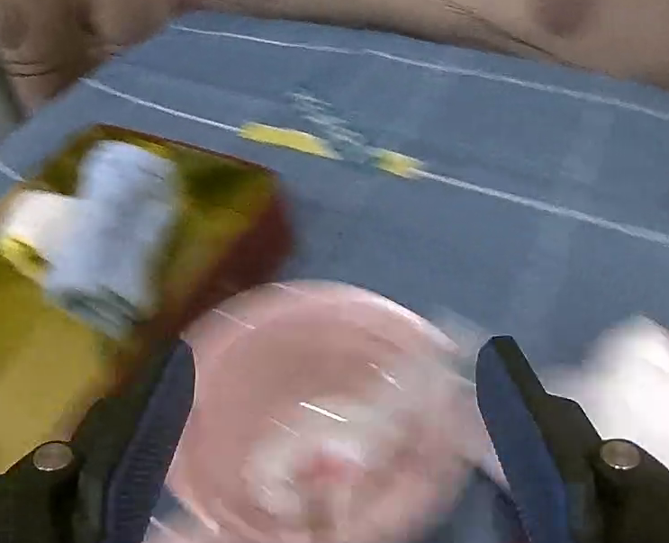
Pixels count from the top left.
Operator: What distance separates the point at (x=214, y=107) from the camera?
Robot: The point at (x=214, y=107) sits about 0.430 m away.
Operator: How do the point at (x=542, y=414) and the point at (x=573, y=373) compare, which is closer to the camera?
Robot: The point at (x=542, y=414) is in front.
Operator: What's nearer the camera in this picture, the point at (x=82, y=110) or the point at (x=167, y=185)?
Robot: The point at (x=167, y=185), by the look of it.
